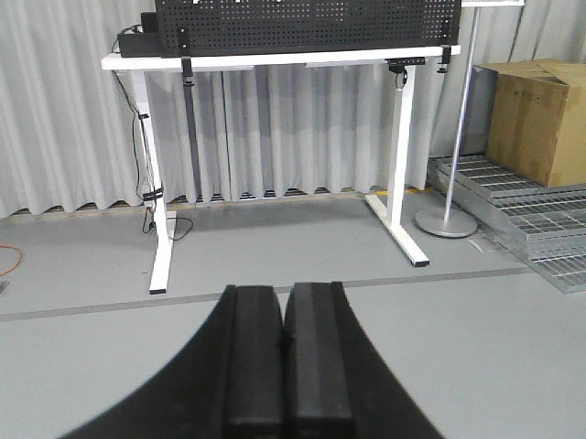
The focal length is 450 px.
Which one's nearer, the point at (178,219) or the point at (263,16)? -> point at (263,16)
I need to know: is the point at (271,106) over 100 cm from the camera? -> Yes
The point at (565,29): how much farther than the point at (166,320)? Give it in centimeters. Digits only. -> 86
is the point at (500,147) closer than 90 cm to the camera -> No
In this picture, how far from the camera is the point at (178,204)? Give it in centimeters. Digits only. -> 235
